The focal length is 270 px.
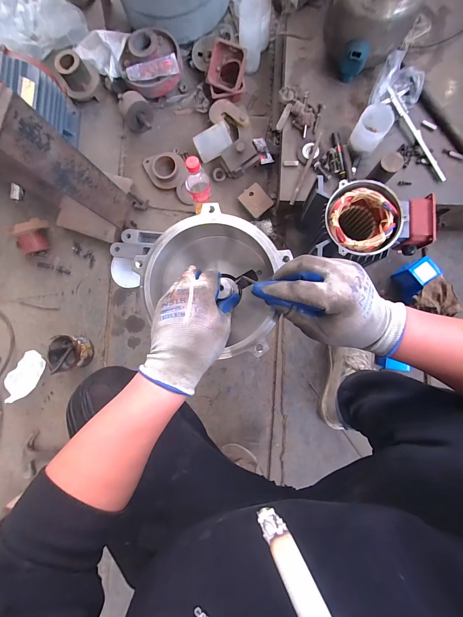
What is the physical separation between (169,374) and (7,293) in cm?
92.6

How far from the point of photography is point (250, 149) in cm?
76.4

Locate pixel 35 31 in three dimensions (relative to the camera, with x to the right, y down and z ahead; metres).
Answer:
(-0.643, -0.912, 0.882)

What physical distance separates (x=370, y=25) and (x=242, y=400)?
98.0 centimetres

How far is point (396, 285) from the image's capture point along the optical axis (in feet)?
2.463

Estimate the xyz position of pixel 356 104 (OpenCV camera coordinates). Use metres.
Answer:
(0.345, -0.565, 0.744)

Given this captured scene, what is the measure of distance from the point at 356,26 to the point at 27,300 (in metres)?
1.179

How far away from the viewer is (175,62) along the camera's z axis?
0.770 meters

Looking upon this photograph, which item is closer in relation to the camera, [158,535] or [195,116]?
[158,535]

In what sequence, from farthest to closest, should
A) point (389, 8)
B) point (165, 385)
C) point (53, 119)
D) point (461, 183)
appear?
point (53, 119) > point (461, 183) > point (389, 8) > point (165, 385)

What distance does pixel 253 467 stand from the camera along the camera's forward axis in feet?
2.446

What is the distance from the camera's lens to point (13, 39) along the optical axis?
2.778 ft

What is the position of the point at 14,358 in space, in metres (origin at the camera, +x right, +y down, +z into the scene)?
(-0.684, 0.159, 0.848)

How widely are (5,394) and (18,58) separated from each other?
95.7cm

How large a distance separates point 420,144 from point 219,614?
986 mm

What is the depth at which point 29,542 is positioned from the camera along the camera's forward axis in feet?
0.785

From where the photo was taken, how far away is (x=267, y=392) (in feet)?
2.632

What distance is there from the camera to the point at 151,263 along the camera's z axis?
370mm

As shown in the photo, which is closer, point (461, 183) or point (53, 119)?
point (461, 183)

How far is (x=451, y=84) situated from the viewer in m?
0.721

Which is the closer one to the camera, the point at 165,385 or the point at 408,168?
the point at 165,385

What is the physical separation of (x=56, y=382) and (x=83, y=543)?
2.389 ft

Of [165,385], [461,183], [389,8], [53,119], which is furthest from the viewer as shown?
[53,119]
